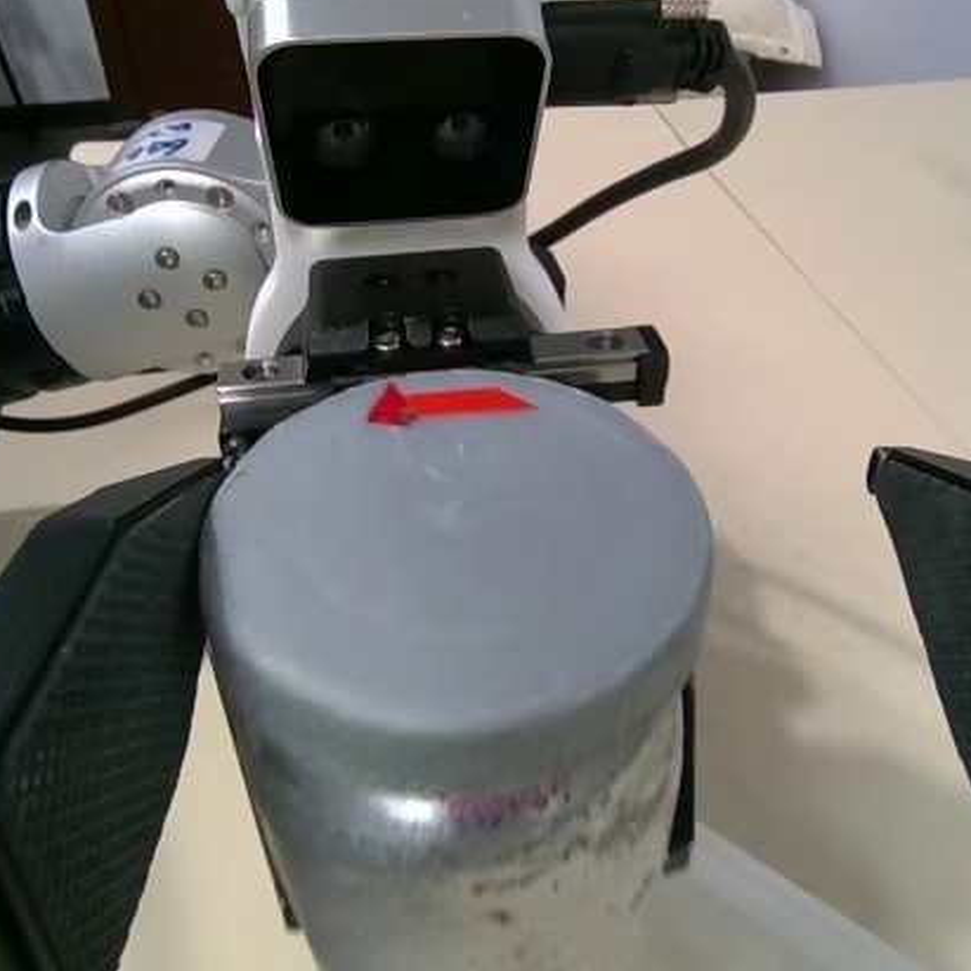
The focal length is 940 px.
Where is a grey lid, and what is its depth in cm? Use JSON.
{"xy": [457, 601], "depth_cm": 7.9}
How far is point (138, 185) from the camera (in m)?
0.213
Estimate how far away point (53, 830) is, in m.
0.062
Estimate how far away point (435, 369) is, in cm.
14.6
